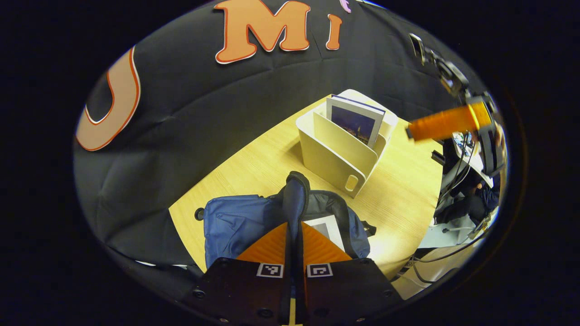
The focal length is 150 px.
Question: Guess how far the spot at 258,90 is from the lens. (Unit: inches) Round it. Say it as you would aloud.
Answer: seventeen inches

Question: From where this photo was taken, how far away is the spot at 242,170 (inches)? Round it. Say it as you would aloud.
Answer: twenty-one inches

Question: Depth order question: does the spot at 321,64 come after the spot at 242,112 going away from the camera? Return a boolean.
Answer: true

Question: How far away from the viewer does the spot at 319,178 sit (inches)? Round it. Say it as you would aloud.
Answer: nineteen inches

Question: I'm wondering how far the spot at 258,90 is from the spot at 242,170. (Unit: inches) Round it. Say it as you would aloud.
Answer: thirteen inches

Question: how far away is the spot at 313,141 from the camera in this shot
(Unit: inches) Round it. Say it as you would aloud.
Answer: fourteen inches

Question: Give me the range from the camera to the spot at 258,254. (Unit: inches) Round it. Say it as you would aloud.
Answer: three inches

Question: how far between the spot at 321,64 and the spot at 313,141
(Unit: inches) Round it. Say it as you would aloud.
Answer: twenty-one inches

